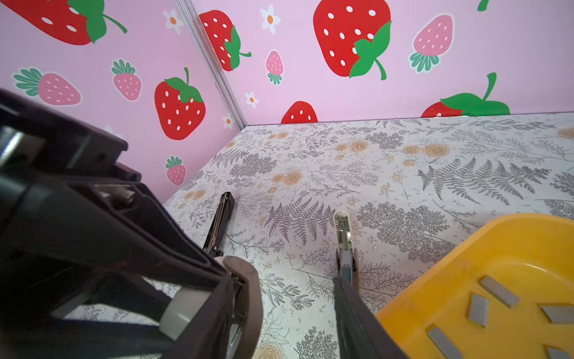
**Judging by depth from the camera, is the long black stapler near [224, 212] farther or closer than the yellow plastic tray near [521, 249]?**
Farther.

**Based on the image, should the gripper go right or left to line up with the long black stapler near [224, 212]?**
Left.

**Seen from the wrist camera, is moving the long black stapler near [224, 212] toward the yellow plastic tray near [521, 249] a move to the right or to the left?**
Right.

